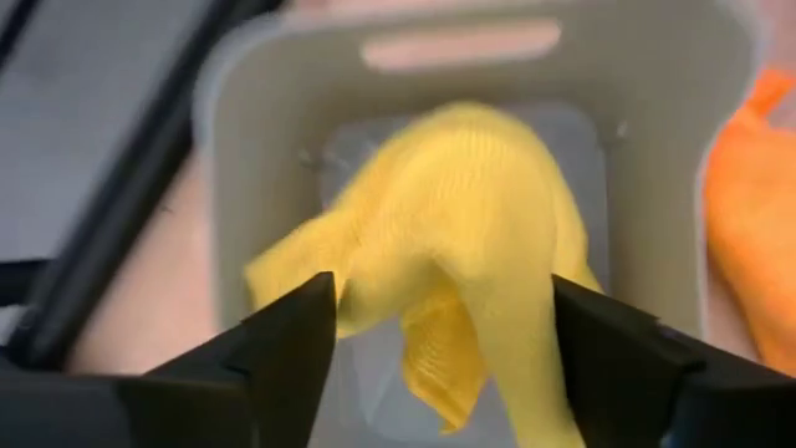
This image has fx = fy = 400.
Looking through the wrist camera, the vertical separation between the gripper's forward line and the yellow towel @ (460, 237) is 0.8 inches up.
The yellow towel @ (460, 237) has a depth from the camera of 3.7 inches.
